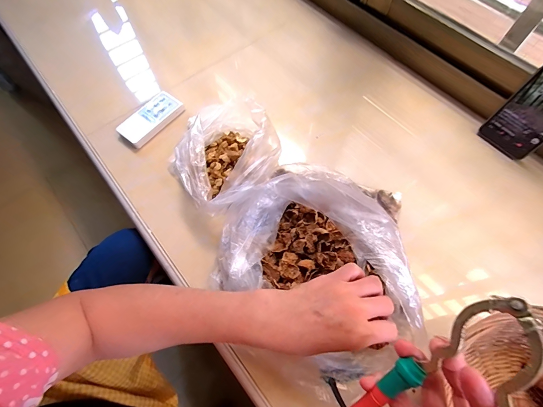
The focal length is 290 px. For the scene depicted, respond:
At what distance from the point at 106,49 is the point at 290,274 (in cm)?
193.3

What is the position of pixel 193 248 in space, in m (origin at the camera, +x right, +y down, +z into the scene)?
(-0.106, 0.061, 0.392)

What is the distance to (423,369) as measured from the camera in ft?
0.664

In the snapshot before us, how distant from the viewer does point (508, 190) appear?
0.424 m

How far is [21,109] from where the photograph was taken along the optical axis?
1.136 meters

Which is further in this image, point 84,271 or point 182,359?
point 182,359

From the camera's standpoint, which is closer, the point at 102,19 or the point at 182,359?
the point at 182,359

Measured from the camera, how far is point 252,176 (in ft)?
1.179

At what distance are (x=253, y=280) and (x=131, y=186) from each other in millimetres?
245

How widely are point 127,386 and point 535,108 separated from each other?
710 millimetres

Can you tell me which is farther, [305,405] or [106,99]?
[106,99]

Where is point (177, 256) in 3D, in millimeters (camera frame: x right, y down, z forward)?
(-128, 72, 391)

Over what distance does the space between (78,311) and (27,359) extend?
0.188 ft

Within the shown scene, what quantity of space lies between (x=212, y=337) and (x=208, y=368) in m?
0.584

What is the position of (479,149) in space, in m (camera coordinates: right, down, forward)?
(0.333, -0.086, 0.459)

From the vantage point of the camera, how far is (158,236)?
40.2cm

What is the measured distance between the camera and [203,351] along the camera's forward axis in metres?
0.765

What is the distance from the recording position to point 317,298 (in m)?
0.275

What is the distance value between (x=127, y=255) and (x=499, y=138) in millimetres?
602

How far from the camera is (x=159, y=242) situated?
398 millimetres

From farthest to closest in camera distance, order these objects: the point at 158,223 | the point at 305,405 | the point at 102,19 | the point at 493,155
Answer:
the point at 102,19 > the point at 493,155 > the point at 158,223 > the point at 305,405

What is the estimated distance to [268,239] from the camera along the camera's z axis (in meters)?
0.355

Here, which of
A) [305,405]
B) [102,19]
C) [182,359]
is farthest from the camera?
[102,19]
